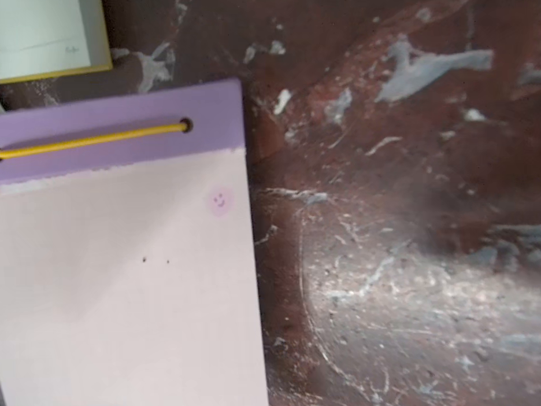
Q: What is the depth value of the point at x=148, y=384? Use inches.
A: Roughly 5.0 in.
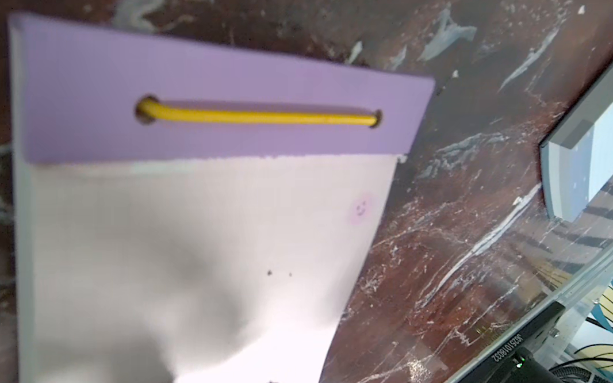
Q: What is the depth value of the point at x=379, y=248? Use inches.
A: Roughly 6.8 in.
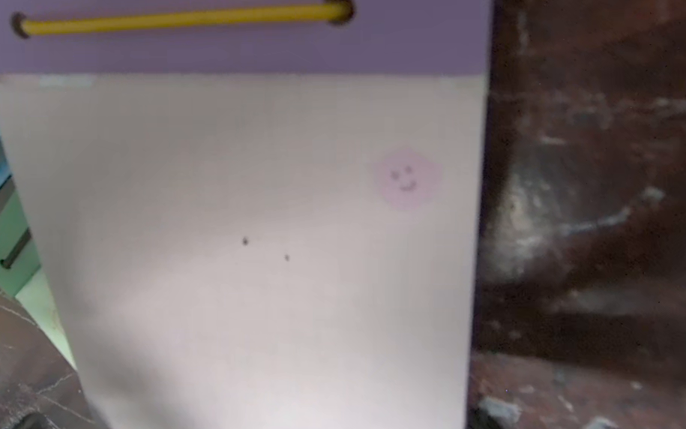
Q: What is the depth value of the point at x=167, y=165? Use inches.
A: Roughly 3.4 in.
